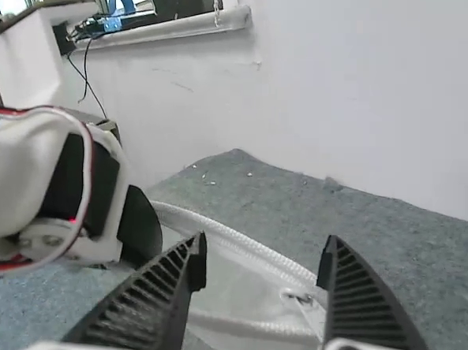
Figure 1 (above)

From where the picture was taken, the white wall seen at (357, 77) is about 45.5 cm away.
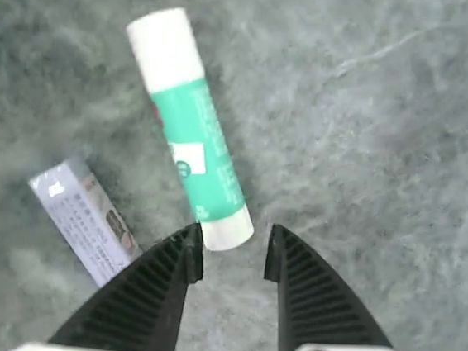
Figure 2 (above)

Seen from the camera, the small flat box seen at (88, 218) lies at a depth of 13.2 cm.
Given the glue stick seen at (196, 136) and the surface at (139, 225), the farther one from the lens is the surface at (139, 225).
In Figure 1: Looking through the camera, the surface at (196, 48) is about 69.9 cm away.
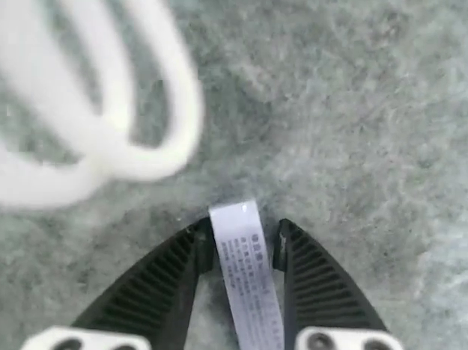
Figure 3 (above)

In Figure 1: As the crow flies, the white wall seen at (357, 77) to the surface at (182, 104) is 45.8 cm.
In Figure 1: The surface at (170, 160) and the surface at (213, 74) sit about 35.8 cm from each other.
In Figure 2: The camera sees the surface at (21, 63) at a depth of 13.2 cm.
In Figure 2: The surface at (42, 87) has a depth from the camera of 13.4 cm.
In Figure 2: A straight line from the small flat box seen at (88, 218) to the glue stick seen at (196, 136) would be 4.8 cm long.
